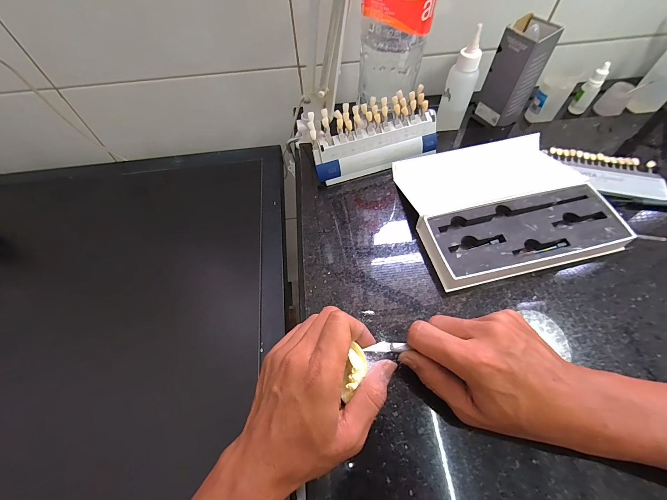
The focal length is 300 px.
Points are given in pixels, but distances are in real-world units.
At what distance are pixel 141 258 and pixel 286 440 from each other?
62.9 cm

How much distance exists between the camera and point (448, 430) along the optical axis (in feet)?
0.856

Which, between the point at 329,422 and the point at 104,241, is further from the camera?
the point at 104,241

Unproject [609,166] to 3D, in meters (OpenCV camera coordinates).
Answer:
(0.364, -0.110, 0.400)

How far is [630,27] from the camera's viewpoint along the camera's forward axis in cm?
52.3

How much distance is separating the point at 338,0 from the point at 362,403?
372 millimetres

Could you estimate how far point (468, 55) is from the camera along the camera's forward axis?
0.384 metres

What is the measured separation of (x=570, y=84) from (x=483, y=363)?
442mm

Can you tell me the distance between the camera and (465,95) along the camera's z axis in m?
0.430

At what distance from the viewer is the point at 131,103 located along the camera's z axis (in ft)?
1.903

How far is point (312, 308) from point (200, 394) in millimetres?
599

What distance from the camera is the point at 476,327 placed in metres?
0.240

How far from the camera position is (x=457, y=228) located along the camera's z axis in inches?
14.18

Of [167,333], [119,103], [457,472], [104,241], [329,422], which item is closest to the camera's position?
[329,422]

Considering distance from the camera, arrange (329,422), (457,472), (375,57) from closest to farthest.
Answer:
1. (329,422)
2. (457,472)
3. (375,57)

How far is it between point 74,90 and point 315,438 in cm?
66.4

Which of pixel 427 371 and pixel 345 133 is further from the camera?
pixel 345 133

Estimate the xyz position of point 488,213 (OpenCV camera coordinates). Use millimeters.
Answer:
(180, -42, 353)

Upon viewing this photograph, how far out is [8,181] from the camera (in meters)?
0.522

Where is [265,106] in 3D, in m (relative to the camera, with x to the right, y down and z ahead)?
(-0.141, -0.296, 0.628)

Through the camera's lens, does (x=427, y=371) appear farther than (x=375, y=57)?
No

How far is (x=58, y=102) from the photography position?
50.3 centimetres

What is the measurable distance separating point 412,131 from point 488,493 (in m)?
0.390
